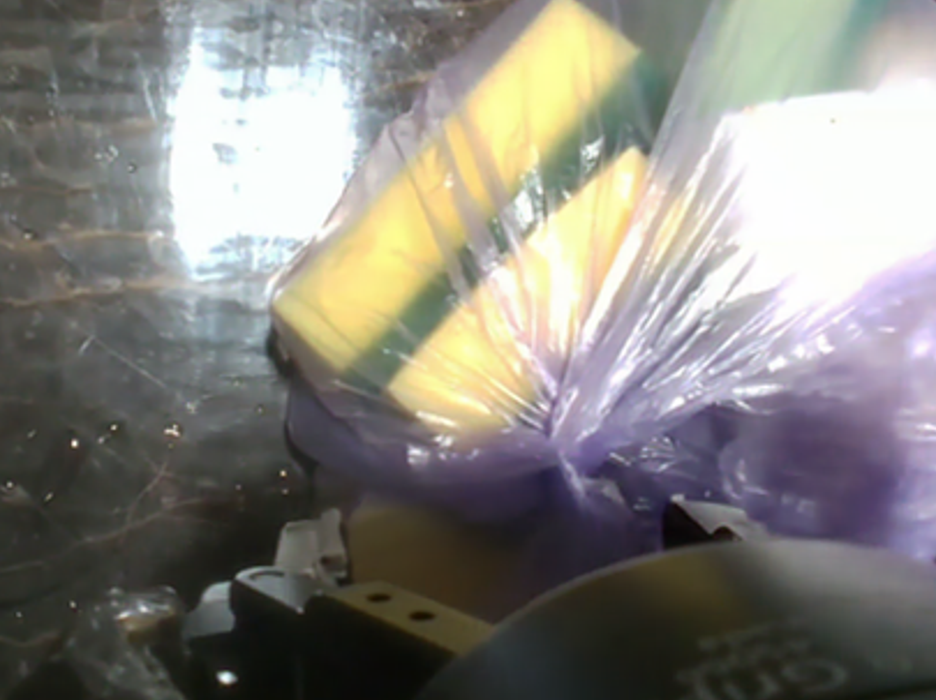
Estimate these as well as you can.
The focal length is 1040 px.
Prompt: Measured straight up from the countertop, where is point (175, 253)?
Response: It's 0.0cm up.

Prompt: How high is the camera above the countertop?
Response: It's 30.6cm up.

